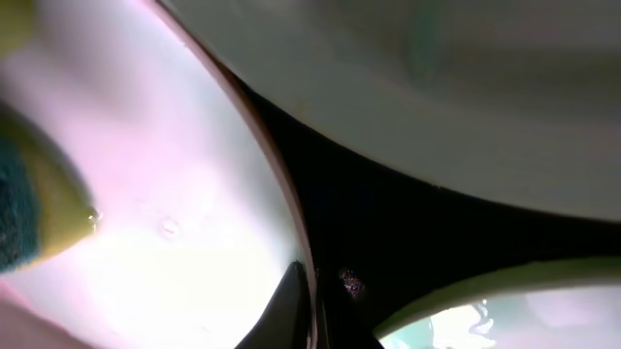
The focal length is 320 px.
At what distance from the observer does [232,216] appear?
9.6cm

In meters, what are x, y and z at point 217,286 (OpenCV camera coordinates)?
(-0.031, 0.039, 0.108)

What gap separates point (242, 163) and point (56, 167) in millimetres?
72

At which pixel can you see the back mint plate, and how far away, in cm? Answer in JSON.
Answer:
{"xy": [446, 78], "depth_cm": 7.0}

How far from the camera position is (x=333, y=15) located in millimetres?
70

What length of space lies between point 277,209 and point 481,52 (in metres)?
0.063

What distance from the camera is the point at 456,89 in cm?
7.0

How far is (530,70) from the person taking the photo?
65mm

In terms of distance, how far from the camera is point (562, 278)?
0.257 feet

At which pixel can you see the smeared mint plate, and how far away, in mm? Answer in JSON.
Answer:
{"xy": [505, 321], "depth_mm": 86}

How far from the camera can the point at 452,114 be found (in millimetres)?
72

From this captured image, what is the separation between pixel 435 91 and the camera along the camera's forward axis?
7.2 cm

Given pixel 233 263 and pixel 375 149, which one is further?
pixel 233 263

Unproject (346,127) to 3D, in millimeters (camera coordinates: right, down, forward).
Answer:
(10, -11, 78)

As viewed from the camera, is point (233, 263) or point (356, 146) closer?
point (356, 146)

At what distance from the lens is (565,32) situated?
0.201ft

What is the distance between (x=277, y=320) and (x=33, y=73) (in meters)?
0.105

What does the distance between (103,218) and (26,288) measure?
2.73 inches

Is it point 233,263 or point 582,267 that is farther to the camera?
point 233,263
